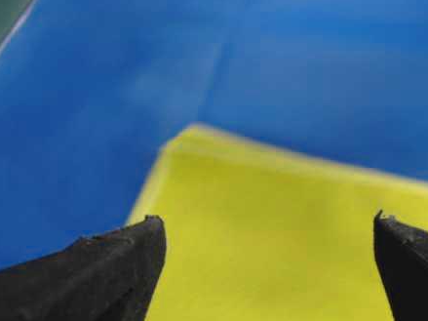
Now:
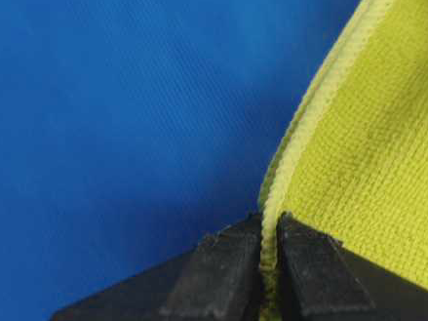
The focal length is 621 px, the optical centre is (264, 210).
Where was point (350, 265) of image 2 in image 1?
on the gripper
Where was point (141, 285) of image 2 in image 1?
on the gripper
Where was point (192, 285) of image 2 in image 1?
on the gripper
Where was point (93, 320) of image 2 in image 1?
on the gripper
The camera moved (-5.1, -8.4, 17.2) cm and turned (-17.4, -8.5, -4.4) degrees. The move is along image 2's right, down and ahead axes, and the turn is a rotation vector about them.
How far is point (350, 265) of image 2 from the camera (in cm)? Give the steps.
In image 1: it moves with the camera, so can't triangulate
Estimated depth: about 11.6 cm
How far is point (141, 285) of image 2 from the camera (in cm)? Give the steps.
In image 1: it moves with the camera, so can't triangulate
Estimated depth: about 10.4 cm
